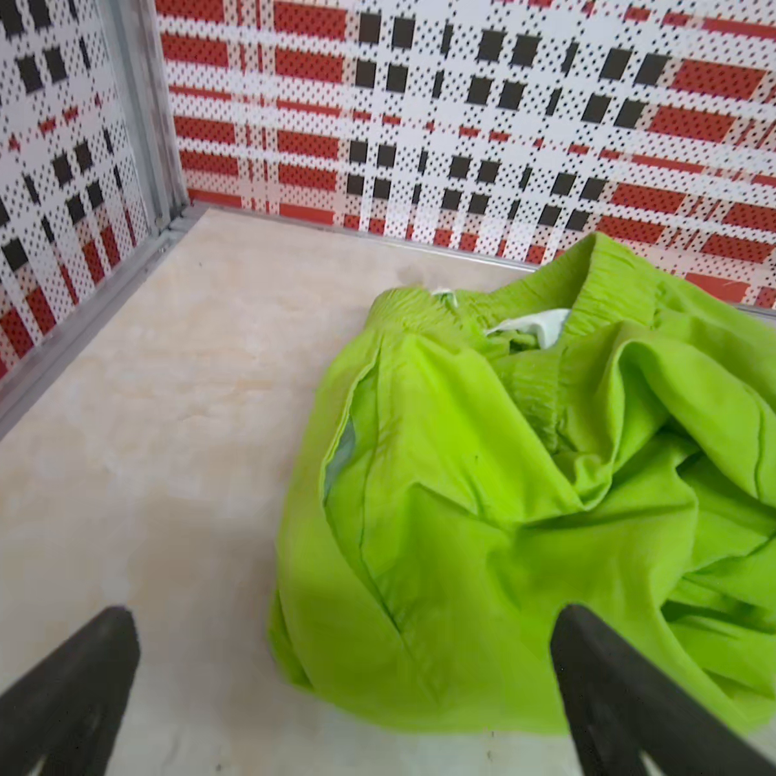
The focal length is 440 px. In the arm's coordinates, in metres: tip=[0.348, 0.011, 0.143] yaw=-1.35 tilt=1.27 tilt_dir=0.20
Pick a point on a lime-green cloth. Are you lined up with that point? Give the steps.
Lime-green cloth: at (668, 473)
Going straight down, the gripper lands at: (320, 751)
Offset right in the picture ≈ 0.153 m
Offset up in the picture ≈ 0.080 m
Picture right, in the arm's axes = (cos(yaw), sin(yaw)) = (cos(-1.35), sin(-1.35)) = (0.219, -0.976)
Picture up, in the arm's axes = (-sin(yaw), cos(yaw)) = (0.976, 0.219)
Move = offset right × picture right + offset up × picture up = 0.153 × (0.219, -0.976) + 0.080 × (0.976, 0.219) = (0.112, -0.132) m
Target = tip + move = (0.348, 0.011) + (0.112, -0.132) = (0.460, -0.121) m
Length of the move = √(0.112² + (-0.132)²) = 0.173 m
Lined up (within 0.02 m)? 0.173 ≥ 0.02, so no
